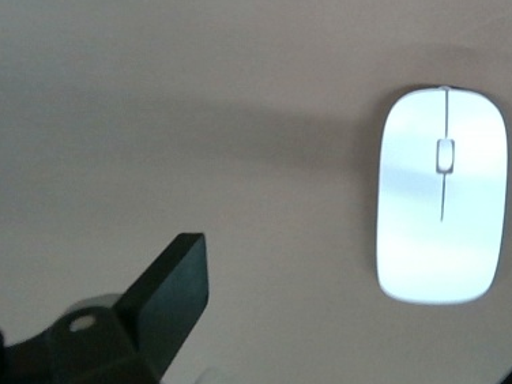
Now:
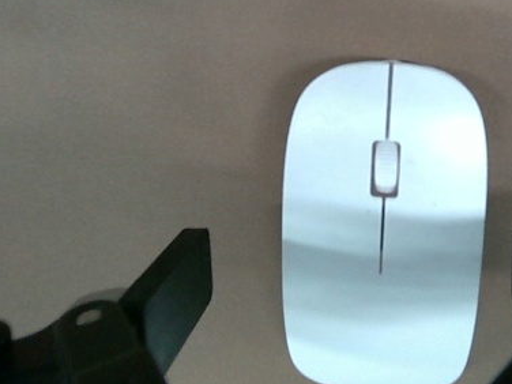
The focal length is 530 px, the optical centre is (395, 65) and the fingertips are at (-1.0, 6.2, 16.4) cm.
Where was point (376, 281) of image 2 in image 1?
[438, 225]
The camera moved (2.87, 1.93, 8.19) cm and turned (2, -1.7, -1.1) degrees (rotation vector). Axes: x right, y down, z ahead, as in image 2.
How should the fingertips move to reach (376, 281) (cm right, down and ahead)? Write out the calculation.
Match in image 1: (438, 225)
Lens distortion: small
Corrected for the turn = (438, 225) rotated by (-2, 1.7, 1.1) degrees = (451, 247)
Shift in x = 451 - 376 = 75 px
Pixels from centre = 451 - 395 = 56 px
Depth = (focal length × move right - pixels from centre × move ahead) / shift = (530 × 2.87 - 56 × 8.19) / 75 = (1521.1 - 458.64) / 75 = 1062.46 / 75 = 14.2 cm
Right of the camera = (x - centre x) × depth / focal length = (376 - 395) × 14.2 / 530 = -0.5 cm
Down from the camera = (y - centre y) × depth / focal length = (281 - 65) × 14.2 / 530 = 5.8 cm
Offset = (right, down, depth) - fingertips = (-0.5, 5.8, 14.2) - (-1.0, 6.2, 16.4) = (0.5, -0.4, -2.2) cm
Between the fingers? yes
